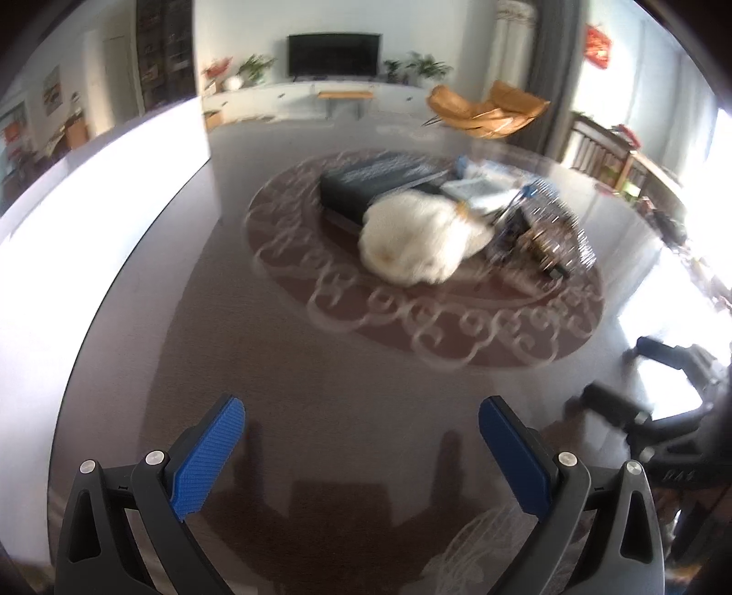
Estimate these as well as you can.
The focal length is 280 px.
How far from the camera would you say the point at (409, 82) is (millimetres)?
2011 mm
How far from the camera would you say the point at (235, 460) is (millimetres)?
107 mm
How far from the camera would you say the point at (272, 510) is (millimetres)?
95 mm
How far from the camera would you say the point at (492, 149) is (millimetres)?
420 mm
How far from the camera would you say the point at (396, 335) is (millimetres)?
154 mm
How far from the camera would you say the point at (399, 212) is (millimetres)?
147 mm
